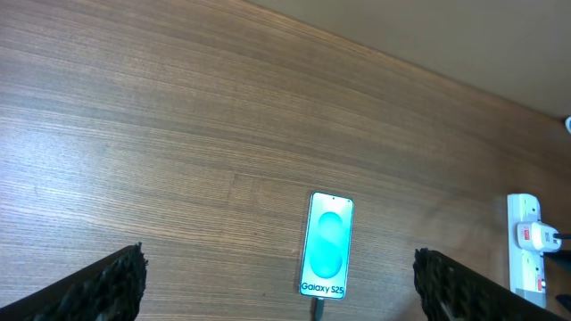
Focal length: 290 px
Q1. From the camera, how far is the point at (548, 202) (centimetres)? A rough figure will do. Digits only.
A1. 60

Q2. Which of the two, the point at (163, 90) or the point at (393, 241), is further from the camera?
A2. point at (393, 241)

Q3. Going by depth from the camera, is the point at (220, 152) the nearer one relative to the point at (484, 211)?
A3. yes

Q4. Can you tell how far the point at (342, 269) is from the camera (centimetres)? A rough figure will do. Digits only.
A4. 42

